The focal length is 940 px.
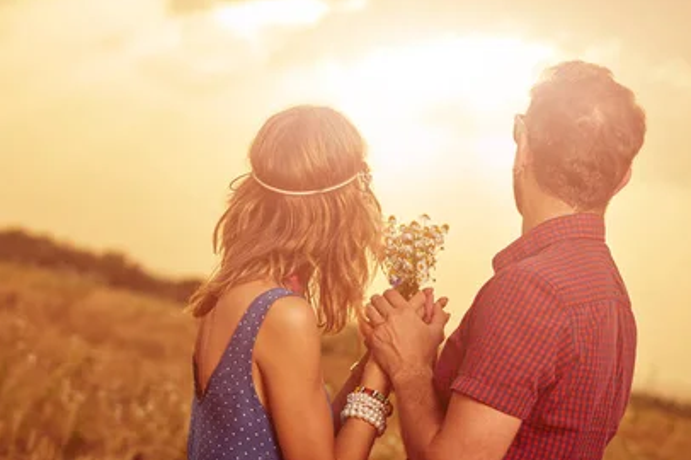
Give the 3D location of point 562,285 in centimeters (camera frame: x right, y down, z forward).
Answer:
(60, 15, 258)

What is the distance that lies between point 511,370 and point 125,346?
10.7 meters

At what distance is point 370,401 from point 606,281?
81 cm

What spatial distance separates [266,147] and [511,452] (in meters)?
1.18

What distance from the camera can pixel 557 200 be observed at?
2.75m

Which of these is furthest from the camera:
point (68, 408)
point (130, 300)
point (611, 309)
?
point (130, 300)

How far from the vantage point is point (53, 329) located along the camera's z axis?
1144 cm

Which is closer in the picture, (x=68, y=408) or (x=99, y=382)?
(x=68, y=408)

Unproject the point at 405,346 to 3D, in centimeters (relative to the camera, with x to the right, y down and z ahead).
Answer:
(18, 35, 281)

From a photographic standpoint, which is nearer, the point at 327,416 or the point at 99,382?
the point at 327,416

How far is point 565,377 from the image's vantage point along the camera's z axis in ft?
8.52

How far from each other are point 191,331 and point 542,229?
492 inches

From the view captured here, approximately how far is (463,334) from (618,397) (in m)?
0.55

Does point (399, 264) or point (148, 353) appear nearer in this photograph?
point (399, 264)

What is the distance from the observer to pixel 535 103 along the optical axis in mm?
2728

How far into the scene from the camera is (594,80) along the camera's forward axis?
2658 mm

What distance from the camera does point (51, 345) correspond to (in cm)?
969

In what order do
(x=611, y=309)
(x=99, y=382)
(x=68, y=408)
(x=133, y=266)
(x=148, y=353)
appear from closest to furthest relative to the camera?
(x=611, y=309) < (x=68, y=408) < (x=99, y=382) < (x=148, y=353) < (x=133, y=266)

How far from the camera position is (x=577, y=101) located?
2.63m

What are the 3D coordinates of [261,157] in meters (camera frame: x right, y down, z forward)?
(-0.26, -0.23, 2.97)

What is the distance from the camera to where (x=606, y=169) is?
8.72 ft

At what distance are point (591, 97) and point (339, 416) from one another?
1.30 meters

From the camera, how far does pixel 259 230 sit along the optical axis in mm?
2983
